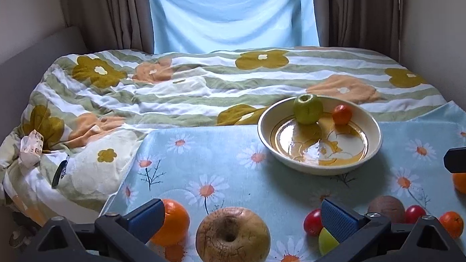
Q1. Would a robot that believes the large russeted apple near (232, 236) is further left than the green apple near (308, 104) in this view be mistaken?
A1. no

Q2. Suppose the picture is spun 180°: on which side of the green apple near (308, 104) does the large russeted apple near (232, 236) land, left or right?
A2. right

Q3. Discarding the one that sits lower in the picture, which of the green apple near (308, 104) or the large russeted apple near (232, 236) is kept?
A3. the green apple

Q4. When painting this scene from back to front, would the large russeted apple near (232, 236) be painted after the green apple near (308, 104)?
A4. yes

